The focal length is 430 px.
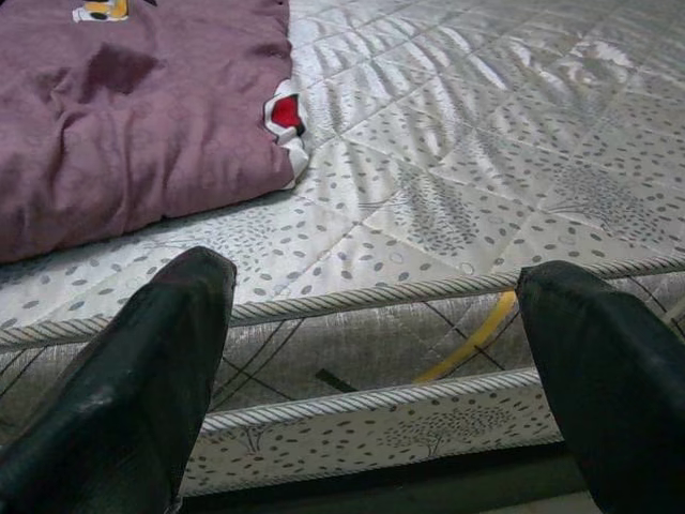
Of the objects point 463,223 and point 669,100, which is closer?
point 463,223

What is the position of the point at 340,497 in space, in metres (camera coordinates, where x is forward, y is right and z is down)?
(0.396, -0.003, 0.221)

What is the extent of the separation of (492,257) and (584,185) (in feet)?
0.449

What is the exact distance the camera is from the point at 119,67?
1.121ft

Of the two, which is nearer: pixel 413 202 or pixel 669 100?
pixel 413 202

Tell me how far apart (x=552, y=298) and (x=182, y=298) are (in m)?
0.069

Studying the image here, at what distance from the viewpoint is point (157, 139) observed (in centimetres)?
29.5

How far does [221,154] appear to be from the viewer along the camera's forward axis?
1.025 ft

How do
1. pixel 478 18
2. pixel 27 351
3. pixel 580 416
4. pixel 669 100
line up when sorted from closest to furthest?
pixel 580 416 < pixel 27 351 < pixel 669 100 < pixel 478 18

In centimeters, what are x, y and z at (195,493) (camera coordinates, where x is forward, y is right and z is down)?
(35.8, -12.3, 19.7)

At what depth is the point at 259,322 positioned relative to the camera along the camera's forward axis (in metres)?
0.260

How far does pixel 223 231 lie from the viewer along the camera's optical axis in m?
0.312

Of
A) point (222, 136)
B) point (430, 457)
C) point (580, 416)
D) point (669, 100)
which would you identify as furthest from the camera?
point (669, 100)

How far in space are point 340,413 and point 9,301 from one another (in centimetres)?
21.7

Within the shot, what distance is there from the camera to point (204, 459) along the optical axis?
12.27 inches

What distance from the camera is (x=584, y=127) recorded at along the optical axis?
44.8 cm

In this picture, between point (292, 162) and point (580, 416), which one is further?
point (292, 162)

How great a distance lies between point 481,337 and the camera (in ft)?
0.923

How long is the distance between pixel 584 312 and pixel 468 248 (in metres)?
0.237

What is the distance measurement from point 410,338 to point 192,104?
23.0cm

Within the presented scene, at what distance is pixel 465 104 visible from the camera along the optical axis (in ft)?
1.575

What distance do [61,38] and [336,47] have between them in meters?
0.336

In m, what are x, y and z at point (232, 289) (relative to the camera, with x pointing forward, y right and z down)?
(0.101, -0.026, 0.008)
